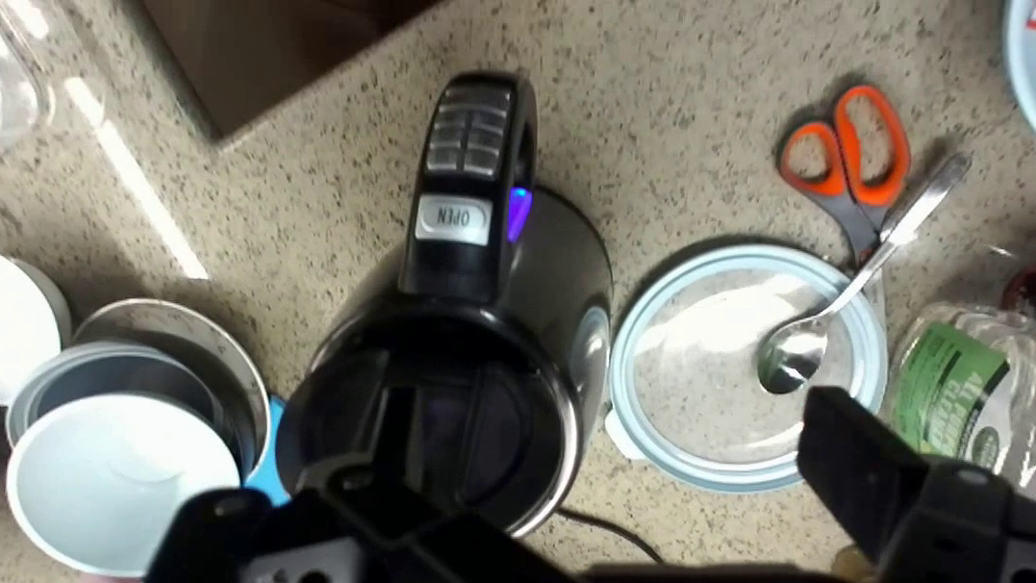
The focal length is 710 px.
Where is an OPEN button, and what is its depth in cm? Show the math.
Position in the image: (454, 220)
Opposite edges: (416, 216), (490, 223)
Apparent size = sqrt((490 - 416)^2 + (223 - 216)^2) = 74 px
True size: about 3.0 cm
Depth = focal length * true size / apparent size = 710 * 3.0 / 74 = 28.8 cm
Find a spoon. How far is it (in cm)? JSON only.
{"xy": [795, 350], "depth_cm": 48.7}
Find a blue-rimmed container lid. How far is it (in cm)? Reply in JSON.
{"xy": [682, 385], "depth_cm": 52.5}
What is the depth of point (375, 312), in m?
0.29
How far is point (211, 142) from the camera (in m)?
0.52
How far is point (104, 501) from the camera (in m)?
0.53
